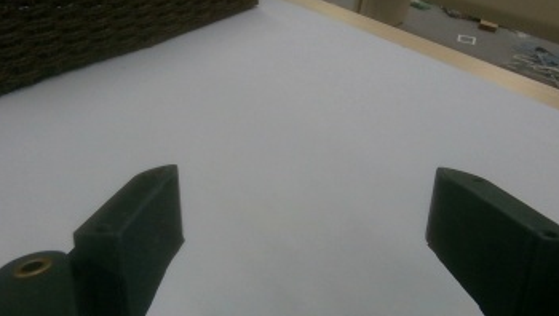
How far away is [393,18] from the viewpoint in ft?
6.561

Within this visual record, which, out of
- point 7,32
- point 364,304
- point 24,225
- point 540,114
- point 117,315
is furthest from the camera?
point 540,114

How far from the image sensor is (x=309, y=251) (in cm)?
21.6

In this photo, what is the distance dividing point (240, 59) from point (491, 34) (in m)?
2.174

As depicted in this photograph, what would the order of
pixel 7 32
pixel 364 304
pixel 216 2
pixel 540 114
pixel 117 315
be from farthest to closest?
pixel 216 2 → pixel 540 114 → pixel 7 32 → pixel 364 304 → pixel 117 315

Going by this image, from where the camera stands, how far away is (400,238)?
0.228 metres

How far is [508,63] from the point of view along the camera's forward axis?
1790 mm

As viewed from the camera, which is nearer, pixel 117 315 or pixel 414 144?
pixel 117 315

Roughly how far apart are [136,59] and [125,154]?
0.489 ft

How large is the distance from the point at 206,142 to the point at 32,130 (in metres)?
0.143

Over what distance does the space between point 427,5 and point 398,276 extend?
2.453m

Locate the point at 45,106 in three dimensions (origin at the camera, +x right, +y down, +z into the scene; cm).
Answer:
(-20.8, -4.6, 30.3)

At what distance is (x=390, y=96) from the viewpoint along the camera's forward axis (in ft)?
1.148

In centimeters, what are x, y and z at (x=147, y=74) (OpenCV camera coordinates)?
(-13.4, -8.5, 35.1)

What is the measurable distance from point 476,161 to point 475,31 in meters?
2.156

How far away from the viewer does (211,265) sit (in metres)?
0.205

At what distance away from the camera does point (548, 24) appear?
4.192 ft

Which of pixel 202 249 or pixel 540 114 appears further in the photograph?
pixel 540 114

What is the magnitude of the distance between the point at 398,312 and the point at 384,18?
78.26 inches

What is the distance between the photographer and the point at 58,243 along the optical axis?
0.681ft

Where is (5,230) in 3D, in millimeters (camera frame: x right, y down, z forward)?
(-171, 45, 211)

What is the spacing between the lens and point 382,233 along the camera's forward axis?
0.230m
